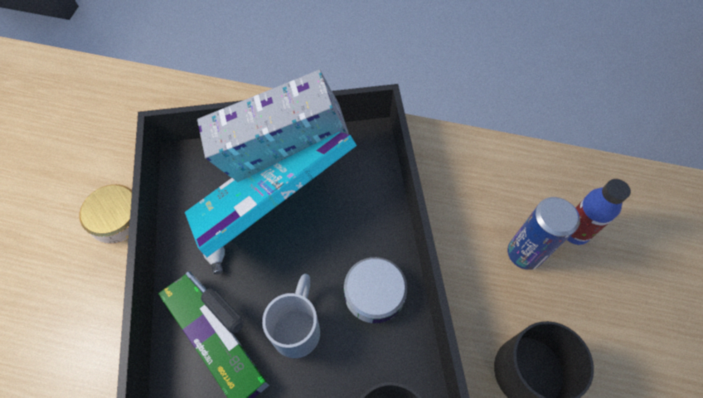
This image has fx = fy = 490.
[request] How far is it from the box near 213,342 over to the can near 107,213 (metres)? Leave out the unit.
[reply] 0.254
[request] Give me the depth of the bottle near 599,210. Give it in metres. Leave out the unit.
[reply] 0.642
[request] Distance of the can near 107,213 from the lens (metres)? Leave out the unit.
[reply] 0.713
[request] Estimate, in the real 3D scene, the distance from the bottle near 599,210 to the surface at 683,15. Give it in metres. Leave out the unit.
[reply] 1.601
[request] Can you tell how far the surface at 625,303 is from the camera (metres)? Leave out the unit.
[reply] 0.689
[request] Quick one: depth of the box near 213,342 (metres)? Leave out the unit.
[reply] 0.628
